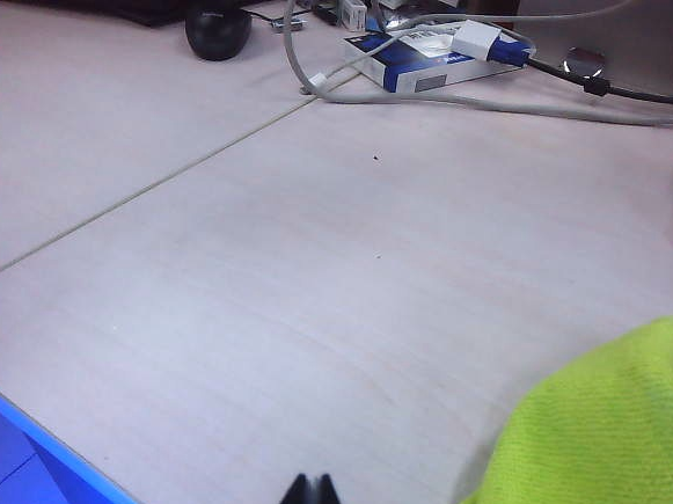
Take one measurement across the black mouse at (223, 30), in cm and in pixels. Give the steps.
True size ~ 6.2 cm
Opposite edges: (185, 30), (249, 30)
Apparent size = 249 - 185 = 64 px
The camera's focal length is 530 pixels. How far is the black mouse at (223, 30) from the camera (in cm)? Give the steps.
Distance from the camera = focal length * true size / apparent size = 530 * 6.2 / 64 = 51.3 cm
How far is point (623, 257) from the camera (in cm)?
34.4
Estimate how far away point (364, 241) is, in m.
0.333
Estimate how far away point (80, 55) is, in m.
0.509
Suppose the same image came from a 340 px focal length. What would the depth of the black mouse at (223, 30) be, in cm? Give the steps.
Distance from the camera = focal length * true size / apparent size = 340 * 6.2 / 64 = 32.9 cm
